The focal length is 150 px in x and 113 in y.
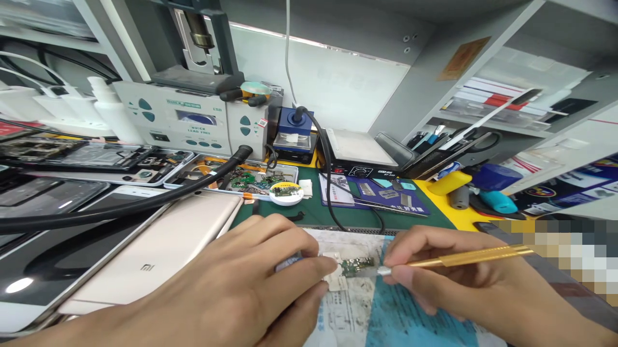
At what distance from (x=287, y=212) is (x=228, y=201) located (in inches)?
3.20

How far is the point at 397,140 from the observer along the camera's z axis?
362 millimetres

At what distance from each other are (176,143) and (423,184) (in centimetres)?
50.4

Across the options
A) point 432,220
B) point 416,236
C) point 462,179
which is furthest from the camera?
point 462,179

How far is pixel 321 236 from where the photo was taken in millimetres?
166

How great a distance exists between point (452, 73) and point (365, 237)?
37.7cm

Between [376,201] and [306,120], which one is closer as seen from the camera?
[376,201]

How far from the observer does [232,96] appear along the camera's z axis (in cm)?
20.3

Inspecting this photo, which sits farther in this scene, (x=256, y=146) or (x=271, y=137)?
(x=271, y=137)

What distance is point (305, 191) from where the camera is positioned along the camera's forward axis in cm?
25.3

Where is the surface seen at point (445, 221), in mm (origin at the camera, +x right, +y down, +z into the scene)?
(238, 109, 265)

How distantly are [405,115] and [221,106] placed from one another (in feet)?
1.24

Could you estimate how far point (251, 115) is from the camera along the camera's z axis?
22.1 centimetres

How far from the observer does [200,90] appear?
0.673 feet

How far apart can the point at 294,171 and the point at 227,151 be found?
0.12 m

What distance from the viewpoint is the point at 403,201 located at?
0.934 ft

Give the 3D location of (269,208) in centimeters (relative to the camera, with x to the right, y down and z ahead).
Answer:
(-5.3, 6.7, 22.1)

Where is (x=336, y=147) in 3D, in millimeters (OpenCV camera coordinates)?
(62, -72, 320)

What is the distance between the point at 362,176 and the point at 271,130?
0.22 m

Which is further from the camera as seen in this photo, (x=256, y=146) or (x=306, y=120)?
(x=306, y=120)

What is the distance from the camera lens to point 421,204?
0.29 m

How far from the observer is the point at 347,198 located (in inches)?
10.24

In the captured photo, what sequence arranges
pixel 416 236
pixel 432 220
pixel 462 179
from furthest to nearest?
pixel 462 179, pixel 432 220, pixel 416 236
